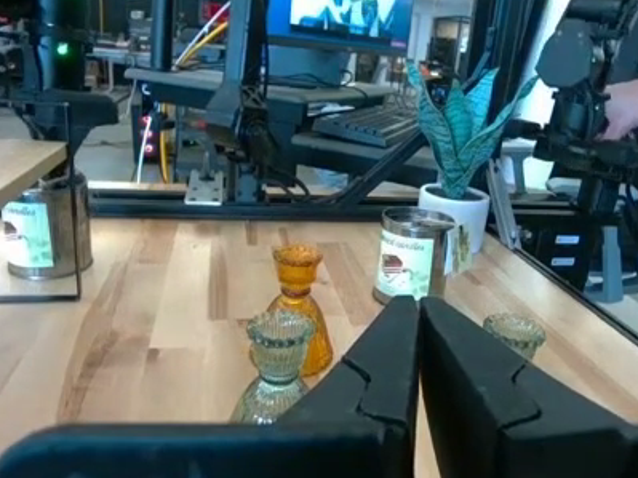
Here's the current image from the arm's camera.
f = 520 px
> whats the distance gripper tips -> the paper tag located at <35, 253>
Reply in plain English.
The distance separating the paper tag located at <35, 253> from the fingertips is 44.8 centimeters.
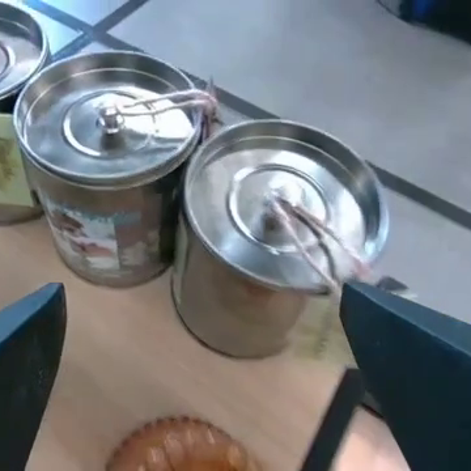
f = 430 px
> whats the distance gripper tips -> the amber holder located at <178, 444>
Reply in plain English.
The distance separating the amber holder located at <178, 444> from the fingertips is 10.8 centimeters.
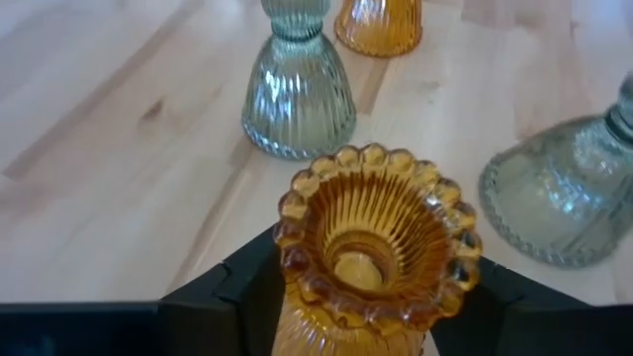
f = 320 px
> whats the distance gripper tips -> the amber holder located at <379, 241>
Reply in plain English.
The distance separating the amber holder located at <379, 241> from the fingertips is 1.9 centimeters.
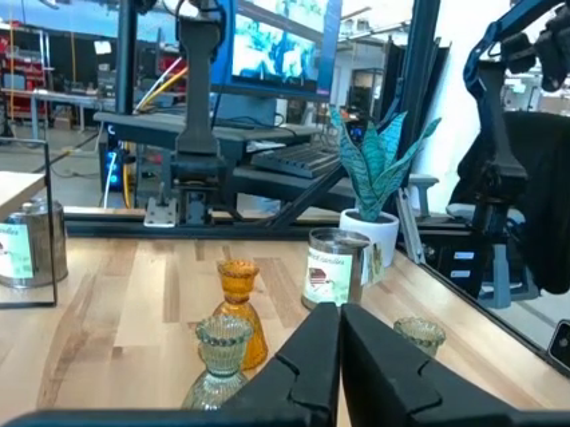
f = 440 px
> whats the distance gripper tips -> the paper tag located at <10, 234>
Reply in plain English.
The distance separating the paper tag located at <10, 234> from the fingertips is 44.4 centimeters.
